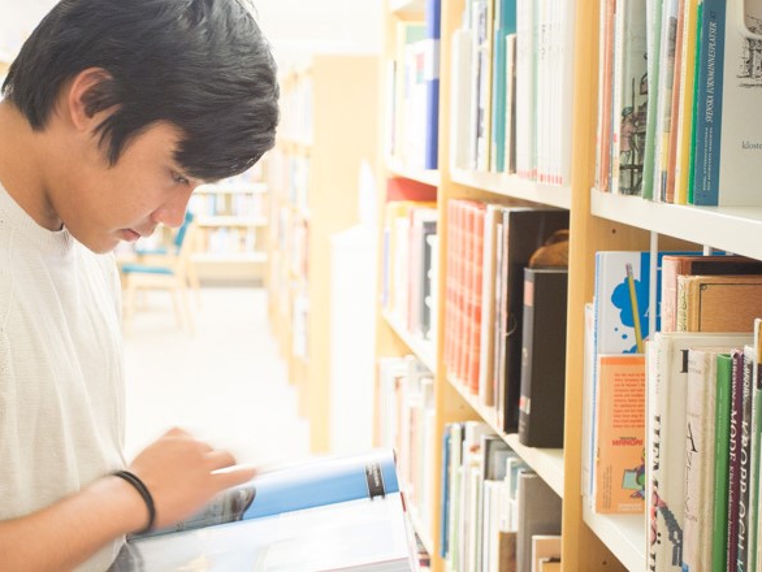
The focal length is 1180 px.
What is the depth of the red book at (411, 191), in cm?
313.9
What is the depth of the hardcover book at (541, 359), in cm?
165.7
